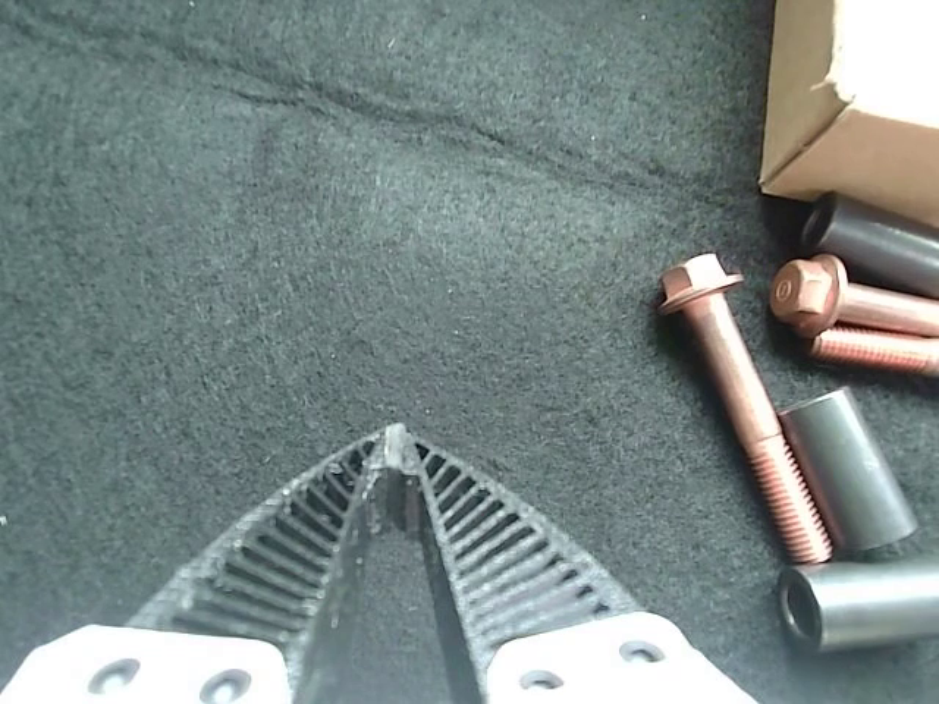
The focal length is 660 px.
<question>Report the point-to-point distance between the long bolt at (741,404) and the dark sleeve at (848,470). Reply in plain English.</question>
<answer>Straight line: 2.6 centimetres.</answer>
<question>Figure out the length of the dark sleeve. Reply in plain English.</question>
<answer>3.5 centimetres, roughly.</answer>
